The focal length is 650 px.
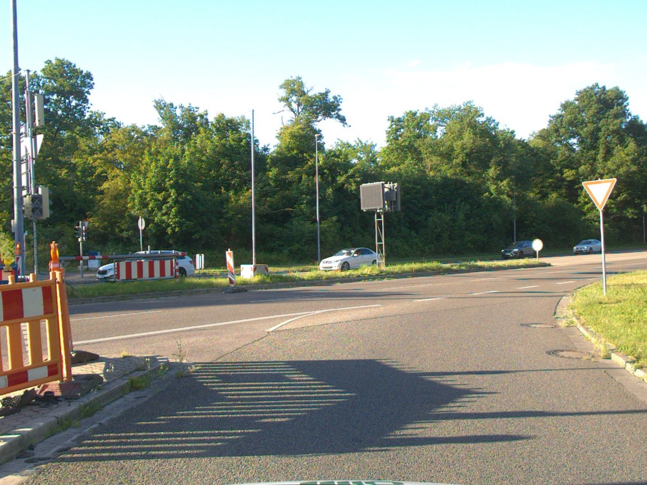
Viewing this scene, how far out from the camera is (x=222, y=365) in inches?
315

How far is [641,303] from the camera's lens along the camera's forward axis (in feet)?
46.0

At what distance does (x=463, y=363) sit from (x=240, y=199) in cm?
4962

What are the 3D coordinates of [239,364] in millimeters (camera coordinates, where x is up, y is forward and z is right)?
(-1460, 8203, -1058)

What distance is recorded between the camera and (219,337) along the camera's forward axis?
34.8 feet

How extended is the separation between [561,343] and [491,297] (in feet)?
27.0

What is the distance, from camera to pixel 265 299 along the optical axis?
17.8 meters

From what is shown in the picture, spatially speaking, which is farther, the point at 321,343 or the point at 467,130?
the point at 467,130

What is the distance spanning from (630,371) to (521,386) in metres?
1.76

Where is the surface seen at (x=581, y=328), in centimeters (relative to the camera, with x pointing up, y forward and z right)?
(-145, 1161, 457)

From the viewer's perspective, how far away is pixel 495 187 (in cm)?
7177

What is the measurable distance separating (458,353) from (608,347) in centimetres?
206

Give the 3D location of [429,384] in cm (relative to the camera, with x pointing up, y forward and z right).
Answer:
(-146, 708, 115)

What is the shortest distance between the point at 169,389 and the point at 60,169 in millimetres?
64060

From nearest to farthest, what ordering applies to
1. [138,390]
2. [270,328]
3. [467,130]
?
[138,390]
[270,328]
[467,130]

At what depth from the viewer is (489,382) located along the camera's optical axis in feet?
23.6

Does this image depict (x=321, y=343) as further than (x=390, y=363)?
Yes

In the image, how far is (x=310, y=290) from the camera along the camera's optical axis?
21355 millimetres

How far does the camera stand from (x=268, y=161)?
7596 cm

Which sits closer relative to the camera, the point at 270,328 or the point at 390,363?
the point at 390,363

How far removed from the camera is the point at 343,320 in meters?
12.6

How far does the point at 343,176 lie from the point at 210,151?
12373 millimetres

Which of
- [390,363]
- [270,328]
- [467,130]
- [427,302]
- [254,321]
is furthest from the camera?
[467,130]
